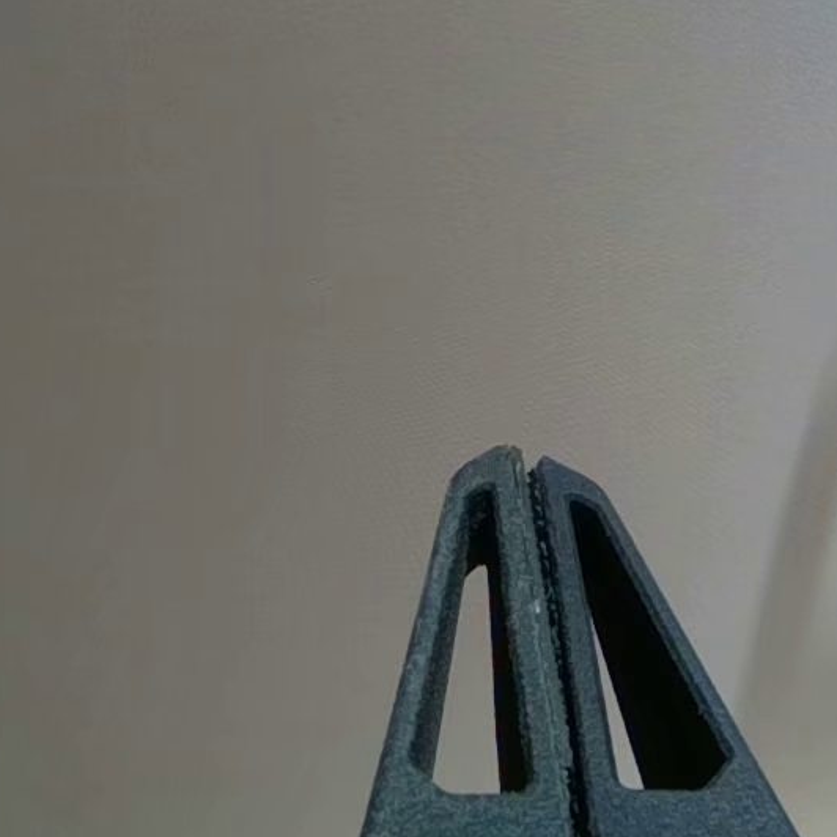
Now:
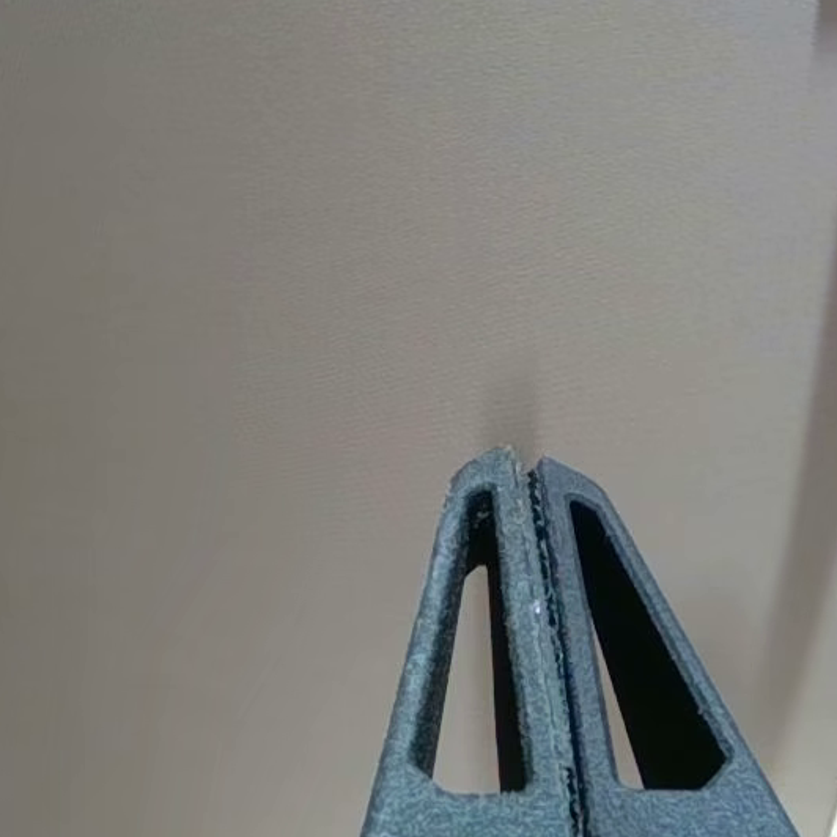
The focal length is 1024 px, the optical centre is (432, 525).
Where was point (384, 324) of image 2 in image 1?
[750, 279]
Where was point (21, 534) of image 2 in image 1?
[354, 493]
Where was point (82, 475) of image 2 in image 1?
[427, 433]
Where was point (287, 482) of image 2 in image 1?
[619, 440]
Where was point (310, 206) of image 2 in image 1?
[707, 156]
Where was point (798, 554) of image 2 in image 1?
out of view
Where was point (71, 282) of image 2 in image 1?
[463, 233]
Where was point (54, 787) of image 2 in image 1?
[324, 754]
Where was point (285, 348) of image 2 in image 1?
[650, 302]
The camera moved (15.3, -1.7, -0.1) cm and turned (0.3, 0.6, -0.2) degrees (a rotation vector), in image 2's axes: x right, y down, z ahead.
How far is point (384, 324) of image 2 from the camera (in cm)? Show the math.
Match in image 1: (750, 279)
Lens distortion: small
Corrected for the turn = (750, 279) rotated by (-0.3, -0.6, 0.2) degrees = (739, 287)
Shift in x = 739 - 384 = 355 px
Pixels from centre = 739 - 432 = 307 px
Depth = (focal length * move right - pixels from centre * move ahead) / shift = (1024 * 15.3 - 307 * (-0.1)) / 355 = (15667.2 - (-30.7)) / 355 = 15697.9 / 355 = 44.2 cm
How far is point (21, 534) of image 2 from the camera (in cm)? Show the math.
Match in image 1: (354, 493)
Lens distortion: small
Corrected for the turn = (354, 493) rotated by (-0.3, -0.6, 0.2) degrees = (343, 498)
Shift in x = 343 - 21 = 322 px
Pixels from centre = 343 - 432 = -89 px
Depth = (focal length * move right - pixels from centre * move ahead) / shift = (1024 * 15.3 - (-89) * (-0.1)) / 322 = (15667.2 - 8.9) / 322 = 15658.3 / 322 = 48.6 cm
